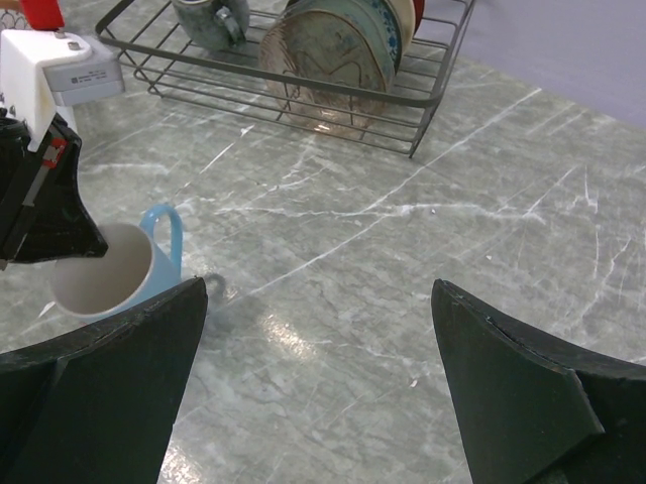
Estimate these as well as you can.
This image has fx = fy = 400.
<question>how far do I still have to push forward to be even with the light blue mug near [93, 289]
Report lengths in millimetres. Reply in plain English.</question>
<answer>Ignoring sideways offset, the light blue mug near [93, 289] is ahead of the fingertips along the gripper's pointing direction by 93mm.</answer>
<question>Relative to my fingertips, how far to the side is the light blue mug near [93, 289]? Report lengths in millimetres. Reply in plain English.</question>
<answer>The side-to-side move that centers the gripper on the light blue mug near [93, 289] is 191mm to the left.</answer>
